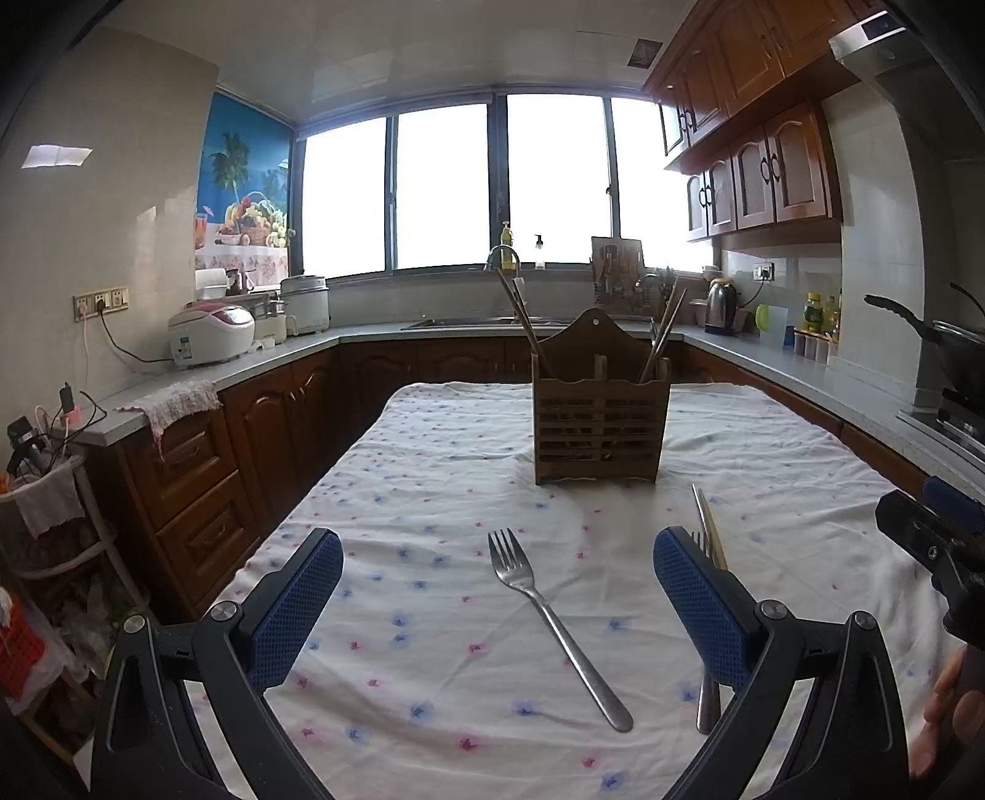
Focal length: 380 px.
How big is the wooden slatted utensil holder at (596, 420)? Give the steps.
Physical size ≈ 19.2 cm
Edges: (599, 309), (603, 477)
Apparent size = √((603 − 599)² + (477 − 309)²) = 168 px
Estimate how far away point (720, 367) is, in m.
1.060
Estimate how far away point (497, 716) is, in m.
0.160
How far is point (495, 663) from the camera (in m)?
0.197
